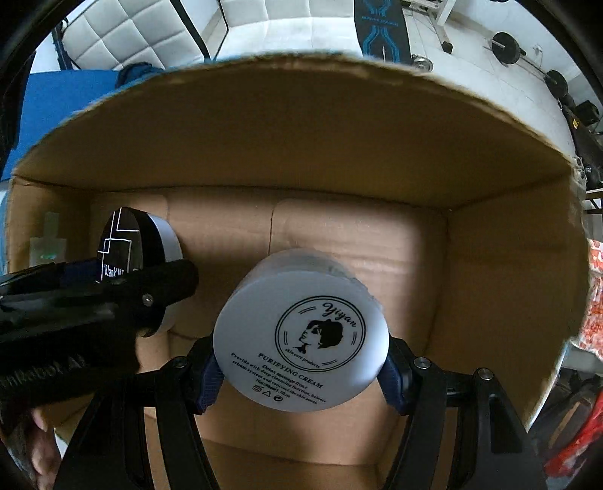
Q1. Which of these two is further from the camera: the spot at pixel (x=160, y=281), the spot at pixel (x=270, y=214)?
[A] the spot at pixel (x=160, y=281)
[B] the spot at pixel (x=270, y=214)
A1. B

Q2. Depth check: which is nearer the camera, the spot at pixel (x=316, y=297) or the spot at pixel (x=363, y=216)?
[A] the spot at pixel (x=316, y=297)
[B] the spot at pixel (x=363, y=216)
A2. A

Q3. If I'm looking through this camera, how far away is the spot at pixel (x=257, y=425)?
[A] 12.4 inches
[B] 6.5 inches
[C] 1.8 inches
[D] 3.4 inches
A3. B

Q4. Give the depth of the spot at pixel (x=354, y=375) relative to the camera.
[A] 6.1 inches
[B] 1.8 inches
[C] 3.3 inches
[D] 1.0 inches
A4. C

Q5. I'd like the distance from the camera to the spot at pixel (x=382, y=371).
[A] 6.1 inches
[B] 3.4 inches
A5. B

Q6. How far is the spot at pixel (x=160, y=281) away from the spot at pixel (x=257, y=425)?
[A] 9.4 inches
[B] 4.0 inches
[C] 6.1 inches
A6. C

